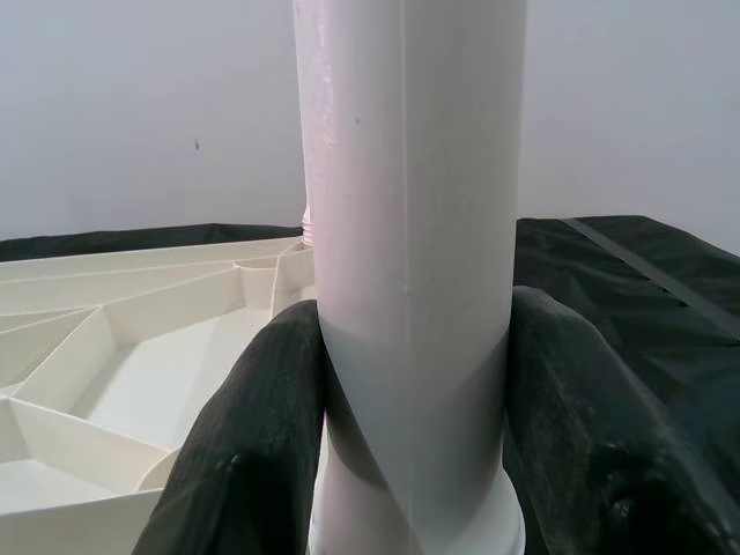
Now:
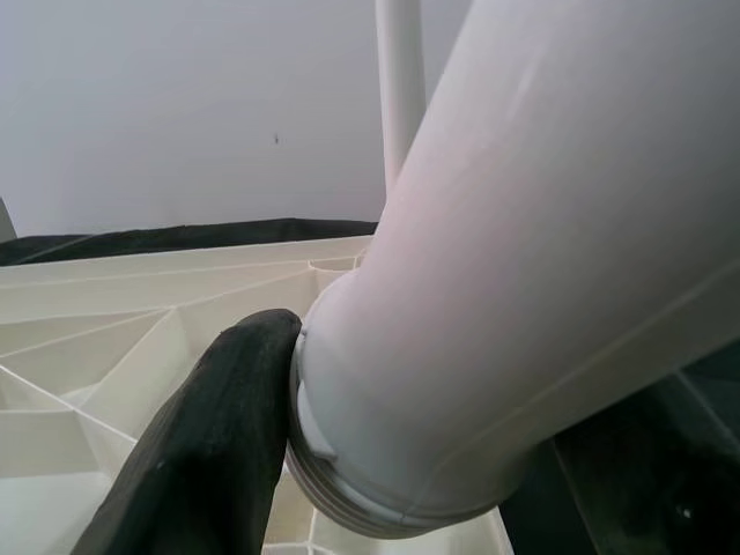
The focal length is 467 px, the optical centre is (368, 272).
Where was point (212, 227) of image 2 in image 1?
[129, 232]
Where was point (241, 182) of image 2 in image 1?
[159, 187]
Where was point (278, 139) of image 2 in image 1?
[198, 145]
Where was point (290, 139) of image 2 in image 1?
[211, 146]
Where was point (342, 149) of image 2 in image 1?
[263, 157]
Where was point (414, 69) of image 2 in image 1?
hidden
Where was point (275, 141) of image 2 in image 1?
[195, 148]
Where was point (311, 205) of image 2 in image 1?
[232, 210]
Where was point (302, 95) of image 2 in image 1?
[222, 104]
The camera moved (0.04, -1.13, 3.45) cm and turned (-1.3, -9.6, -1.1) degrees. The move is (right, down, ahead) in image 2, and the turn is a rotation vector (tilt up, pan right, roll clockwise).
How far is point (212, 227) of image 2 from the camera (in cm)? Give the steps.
In image 1: (129, 232)
Lens distortion: small
With the camera's turn undone = (129, 232) rotated by (1.3, 9.6, 1.1) degrees = (221, 221)
Shift in x = 221 - 212 = 9 px, too small to triangulate
Estimated depth ≈ 63.0 cm
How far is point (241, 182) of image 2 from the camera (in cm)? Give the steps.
In image 1: (159, 187)
Lens distortion: small
With the camera's turn undone = (159, 187) rotated by (1.3, 9.6, 1.1) degrees = (248, 178)
Shift in x = 248 - 241 = 7 px, too small to triangulate
Estimated depth ≈ 61.0 cm
